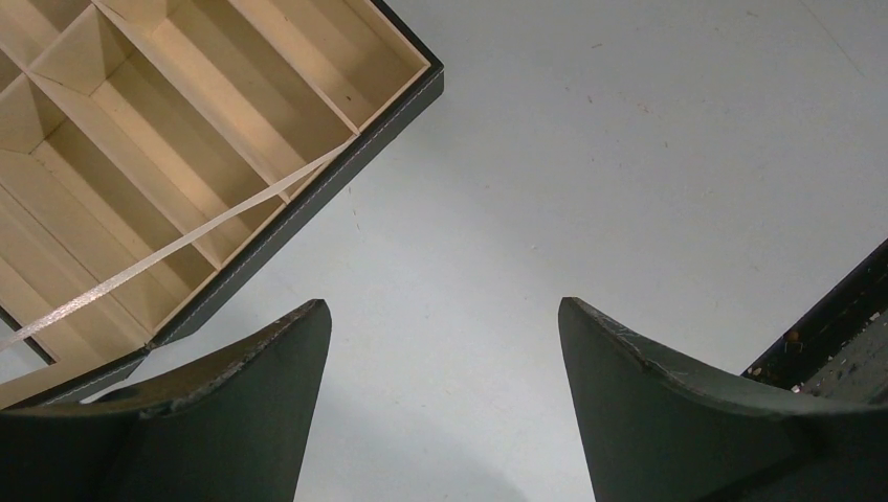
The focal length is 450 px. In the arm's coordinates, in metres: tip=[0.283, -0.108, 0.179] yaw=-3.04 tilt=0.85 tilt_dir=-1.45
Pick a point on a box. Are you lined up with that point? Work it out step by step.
Box: pixel (239, 105)
Where the gripper would land, going straight down: (449, 274)
Error right in the picture: about -0.145 m
Error up in the picture: about 0.117 m
Picture right, in the arm's axes = (cos(yaw), sin(yaw)) = (cos(-3.04), sin(-3.04)) = (-0.995, -0.101)
Picture up, in the arm's axes = (-sin(yaw), cos(yaw)) = (0.101, -0.995)
Move = error right * picture right + error up * picture up = -0.145 * (-0.995, -0.101) + 0.117 * (0.101, -0.995) = (0.156, -0.102) m
New position = tip + move = (0.283, -0.108) + (0.156, -0.102) = (0.439, -0.210) m
Distance to move = sqrt(0.156^2 + (-0.102)^2) = 0.186 m
Lined up (within 0.02 m)? 0.186 >= 0.02, so no
